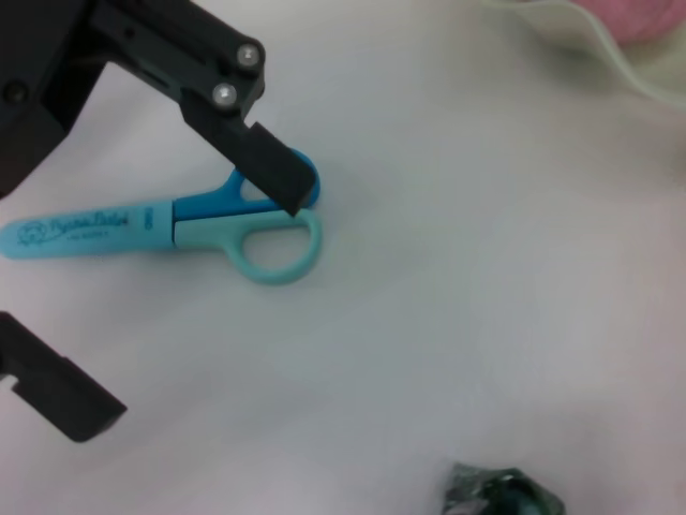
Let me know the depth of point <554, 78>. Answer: Approximately 24.9 centimetres.
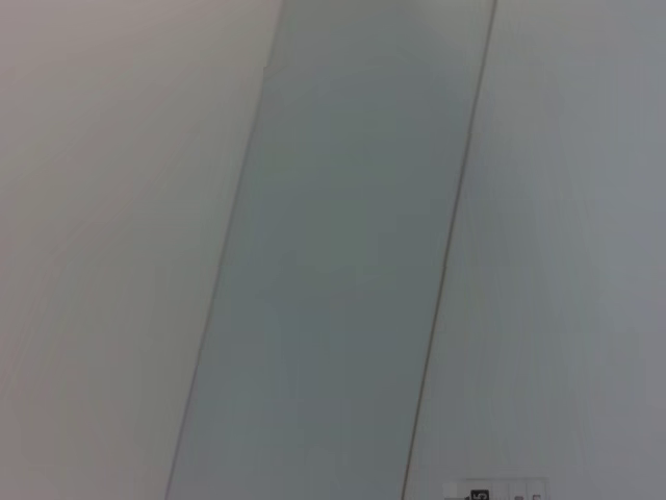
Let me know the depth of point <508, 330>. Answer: Approximately 45.9 centimetres.
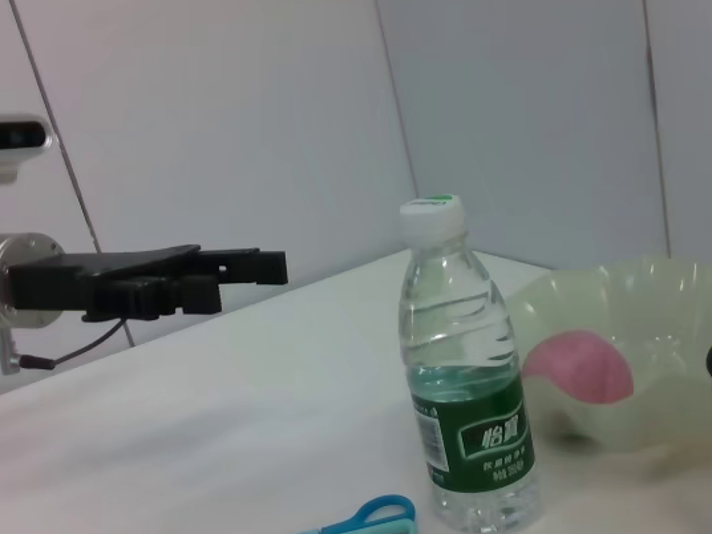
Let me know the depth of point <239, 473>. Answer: Approximately 54.5 centimetres.
